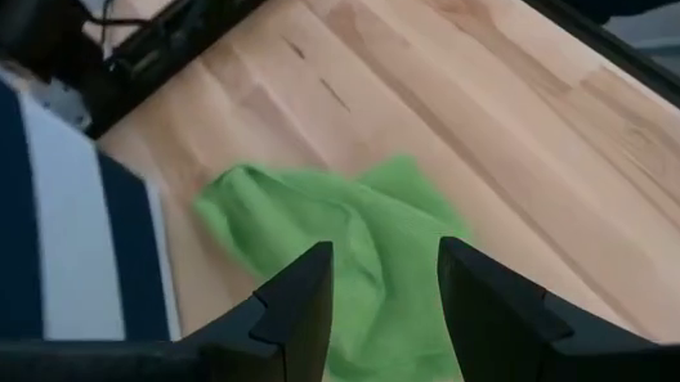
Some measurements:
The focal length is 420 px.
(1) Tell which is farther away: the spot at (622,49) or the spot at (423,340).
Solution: The spot at (622,49)
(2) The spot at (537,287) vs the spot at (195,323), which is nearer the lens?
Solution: The spot at (537,287)
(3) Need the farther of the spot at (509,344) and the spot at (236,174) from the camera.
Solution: The spot at (236,174)
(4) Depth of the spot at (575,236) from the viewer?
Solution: 290 millimetres
